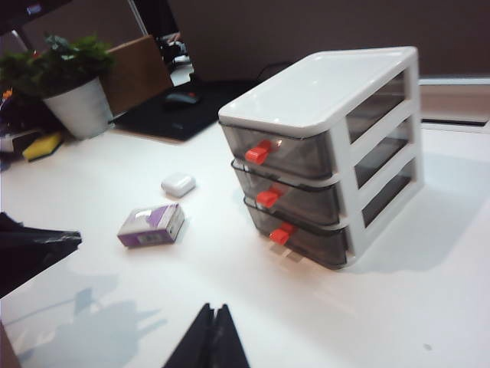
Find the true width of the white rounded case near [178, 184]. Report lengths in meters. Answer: roughly 0.048 meters
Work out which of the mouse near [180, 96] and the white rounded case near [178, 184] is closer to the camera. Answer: The white rounded case, it seems.
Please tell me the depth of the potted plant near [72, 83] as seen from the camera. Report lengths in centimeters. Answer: The potted plant near [72, 83] sits about 91.4 centimeters away.
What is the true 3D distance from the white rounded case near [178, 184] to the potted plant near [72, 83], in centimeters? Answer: Best guess: 57.3 centimeters.
